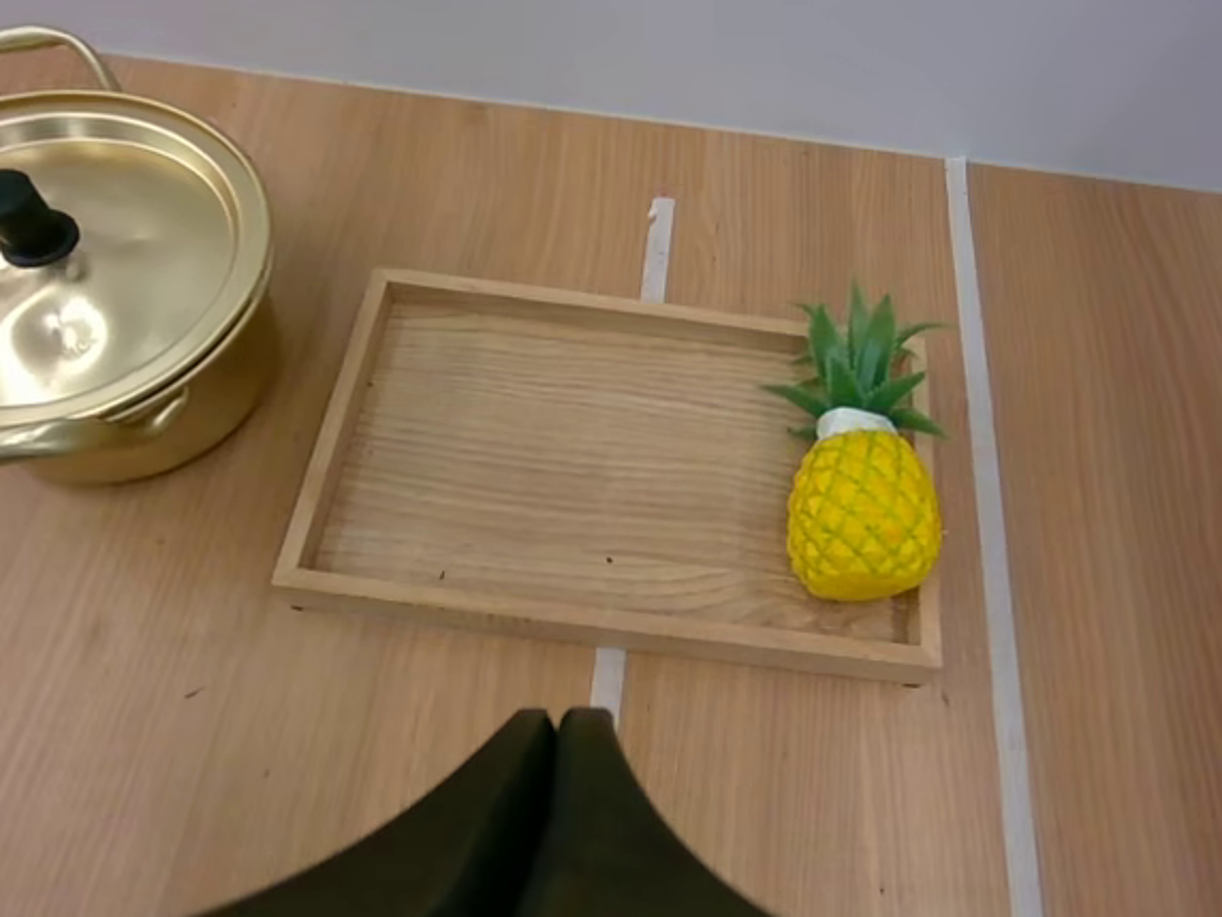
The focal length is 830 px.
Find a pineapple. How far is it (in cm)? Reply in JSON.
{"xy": [866, 533], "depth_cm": 29.9}
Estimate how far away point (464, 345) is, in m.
0.387
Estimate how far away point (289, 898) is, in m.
0.061
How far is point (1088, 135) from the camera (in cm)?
45.4
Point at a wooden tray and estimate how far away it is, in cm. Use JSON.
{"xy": [547, 464], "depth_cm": 36.3}
